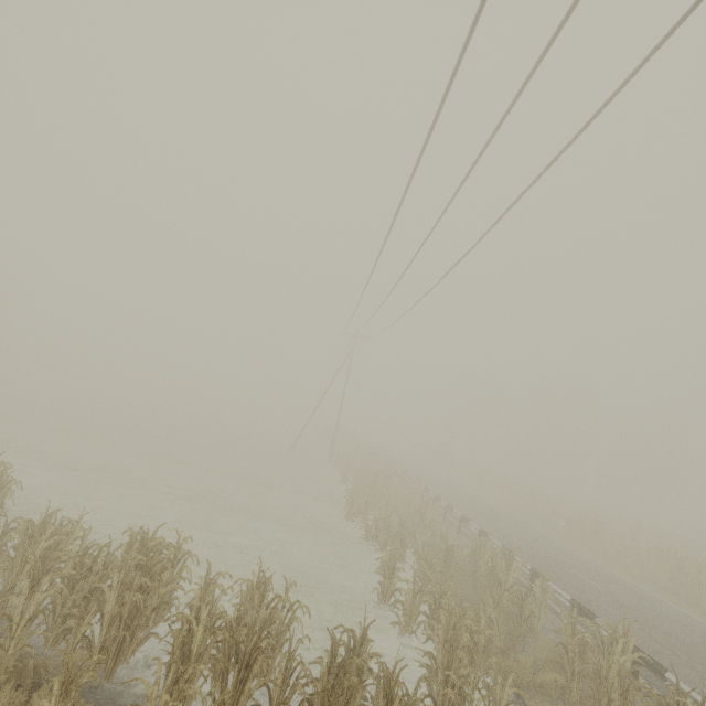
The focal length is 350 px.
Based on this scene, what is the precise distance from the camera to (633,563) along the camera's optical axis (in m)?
19.2

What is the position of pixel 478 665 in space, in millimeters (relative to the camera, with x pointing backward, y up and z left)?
(-8219, -7281, -2915)

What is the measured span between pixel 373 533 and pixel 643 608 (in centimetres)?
1044

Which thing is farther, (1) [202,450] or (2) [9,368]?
(2) [9,368]

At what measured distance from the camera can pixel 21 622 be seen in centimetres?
505

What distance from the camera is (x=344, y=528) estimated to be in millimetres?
17391

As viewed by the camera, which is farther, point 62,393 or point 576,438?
point 576,438

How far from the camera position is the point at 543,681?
7746 mm

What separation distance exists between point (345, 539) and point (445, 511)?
7100 mm

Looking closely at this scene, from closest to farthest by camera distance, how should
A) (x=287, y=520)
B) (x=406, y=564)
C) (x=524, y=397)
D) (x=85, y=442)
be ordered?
(x=406, y=564)
(x=287, y=520)
(x=85, y=442)
(x=524, y=397)

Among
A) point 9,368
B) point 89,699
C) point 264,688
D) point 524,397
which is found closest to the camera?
point 89,699

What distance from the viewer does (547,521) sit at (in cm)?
2656

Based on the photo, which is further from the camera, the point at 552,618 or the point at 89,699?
the point at 552,618

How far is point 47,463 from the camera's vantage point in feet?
53.8

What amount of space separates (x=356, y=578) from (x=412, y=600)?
3.93m
